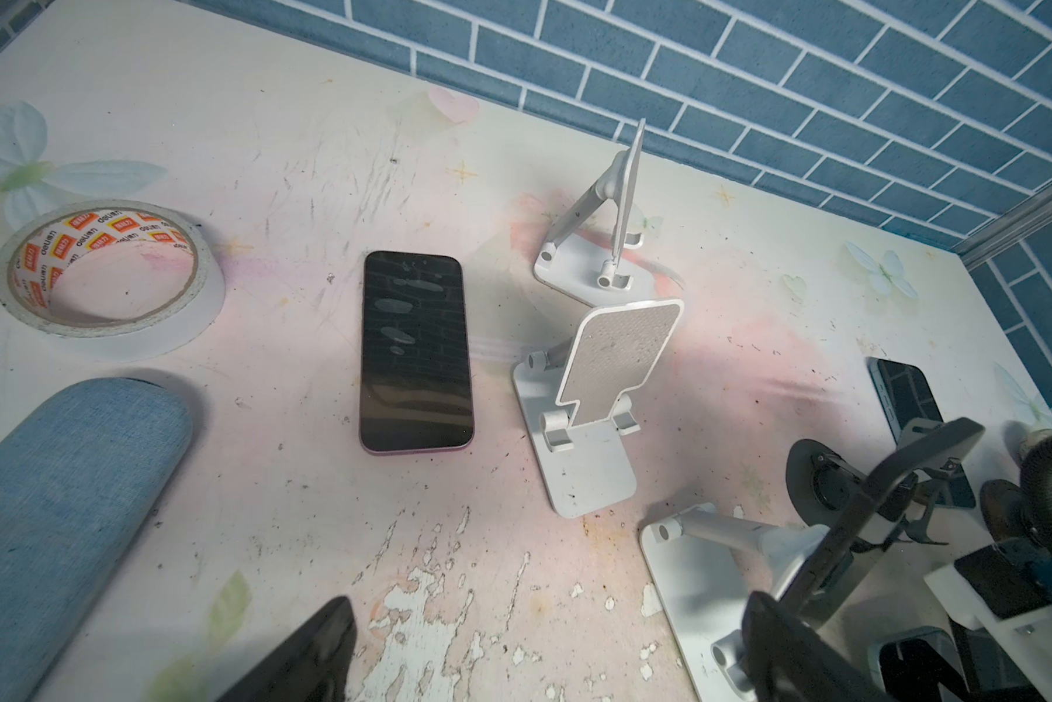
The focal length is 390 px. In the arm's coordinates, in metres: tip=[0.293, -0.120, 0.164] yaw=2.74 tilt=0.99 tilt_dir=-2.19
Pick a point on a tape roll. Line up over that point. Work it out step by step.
Tape roll: at (83, 227)
Going straight down, the gripper lands at: (455, 612)
Offset right in the picture ~ -0.240 m
Offset up in the picture ~ 0.194 m
Picture right, in the arm's axes = (cos(yaw), sin(yaw)) = (cos(2.74), sin(2.74)) = (-0.920, 0.391)
Picture up, in the arm's axes = (-sin(yaw), cos(yaw)) = (-0.391, -0.920)
Move = offset right * picture right + offset up * picture up = -0.240 * (-0.920, 0.391) + 0.194 * (-0.391, -0.920) = (0.145, -0.272) m
New position = tip + move = (0.293, -0.120) + (0.145, -0.272) = (0.438, -0.392) m
Length of the move = sqrt(0.145**2 + (-0.272)**2) = 0.308 m
Lined up before the move (within 0.02 m)? 0.308 >= 0.02, so no
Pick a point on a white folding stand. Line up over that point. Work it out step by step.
White folding stand: at (574, 381)
Going straight down, the gripper lands at: (455, 612)
Offset right in the picture ~ 0.048 m
Offset up in the picture ~ 0.109 m
Picture right, in the arm's axes = (cos(yaw), sin(yaw)) = (cos(2.74), sin(2.74)) = (-0.920, 0.391)
Picture up, in the arm's axes = (-sin(yaw), cos(yaw)) = (-0.391, -0.920)
Move = offset right * picture right + offset up * picture up = 0.048 * (-0.920, 0.391) + 0.109 * (-0.391, -0.920) = (-0.087, -0.082) m
New position = tip + move = (0.293, -0.120) + (-0.087, -0.082) = (0.206, -0.202) m
Length of the move = sqrt((-0.087)**2 + (-0.082)**2) = 0.120 m
Lined up before the move (within 0.02 m)? 0.120 >= 0.02, so no
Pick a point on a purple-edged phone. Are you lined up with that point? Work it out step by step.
Purple-edged phone: at (415, 401)
Going straight down, the gripper lands at: (455, 612)
Offset right in the picture ~ -0.038 m
Offset up in the picture ~ 0.115 m
Picture right, in the arm's axes = (cos(yaw), sin(yaw)) = (cos(2.74), sin(2.74)) = (-0.920, 0.391)
Picture up, in the arm's axes = (-sin(yaw), cos(yaw)) = (-0.391, -0.920)
Move = offset right * picture right + offset up * picture up = -0.038 * (-0.920, 0.391) + 0.115 * (-0.391, -0.920) = (-0.010, -0.121) m
New position = tip + move = (0.293, -0.120) + (-0.010, -0.121) = (0.283, -0.241) m
Length of the move = sqrt((-0.010)**2 + (-0.121)**2) = 0.121 m
Lined up (within 0.02 m)? 0.121 >= 0.02, so no
